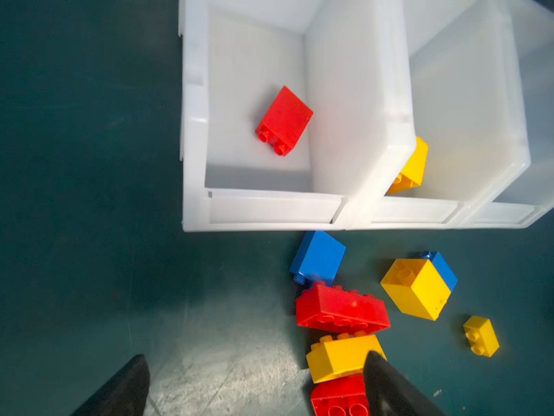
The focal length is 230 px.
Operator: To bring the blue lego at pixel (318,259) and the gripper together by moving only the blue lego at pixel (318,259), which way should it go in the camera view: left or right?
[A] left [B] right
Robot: [A] left
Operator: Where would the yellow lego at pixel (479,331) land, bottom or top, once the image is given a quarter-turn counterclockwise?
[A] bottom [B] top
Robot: [B] top
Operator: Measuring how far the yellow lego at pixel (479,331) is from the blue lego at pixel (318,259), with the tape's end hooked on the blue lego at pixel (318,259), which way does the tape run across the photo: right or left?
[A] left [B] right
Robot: [B] right
